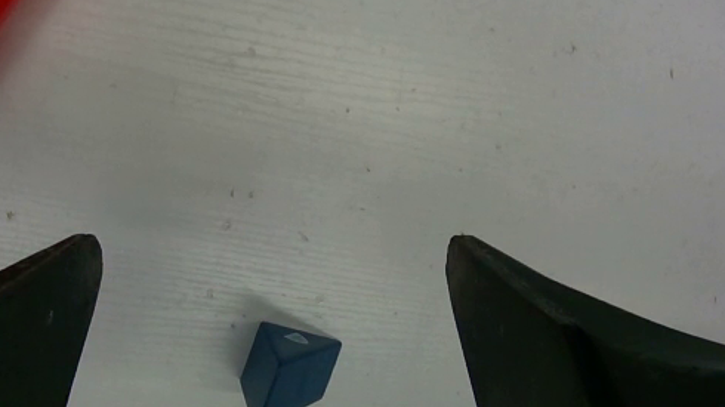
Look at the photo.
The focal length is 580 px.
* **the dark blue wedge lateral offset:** right: 0.5 cm
